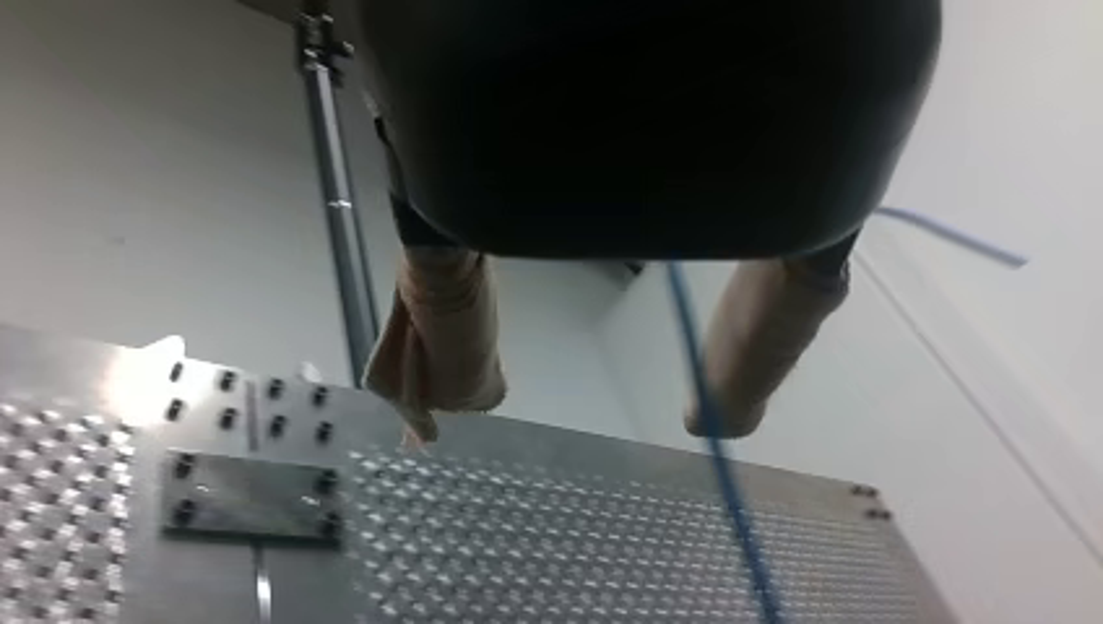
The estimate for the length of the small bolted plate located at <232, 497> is 9.8 cm.
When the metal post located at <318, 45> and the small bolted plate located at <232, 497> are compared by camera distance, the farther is the metal post.
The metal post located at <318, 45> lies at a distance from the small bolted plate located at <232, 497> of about 63.7 cm.
